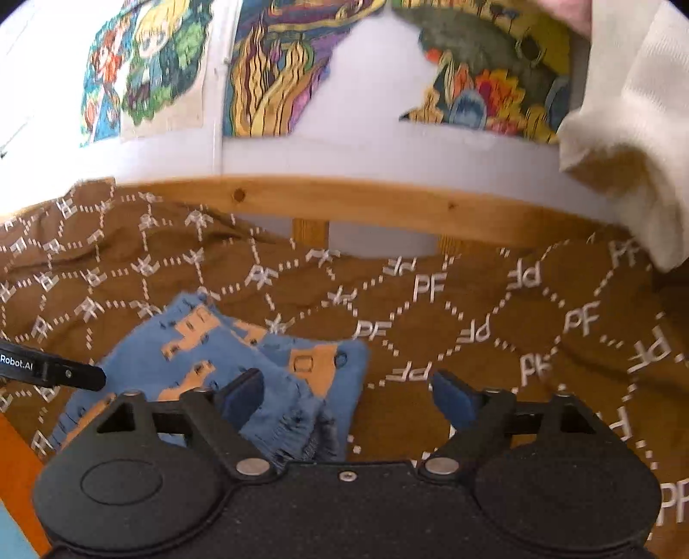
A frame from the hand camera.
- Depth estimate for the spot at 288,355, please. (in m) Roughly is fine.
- Maybe 0.24m.
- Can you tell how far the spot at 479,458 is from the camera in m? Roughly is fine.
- 0.06m from the camera.
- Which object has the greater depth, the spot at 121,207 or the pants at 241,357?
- The spot at 121,207, by depth.
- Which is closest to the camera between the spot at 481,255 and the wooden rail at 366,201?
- The spot at 481,255.
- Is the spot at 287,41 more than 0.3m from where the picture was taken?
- yes
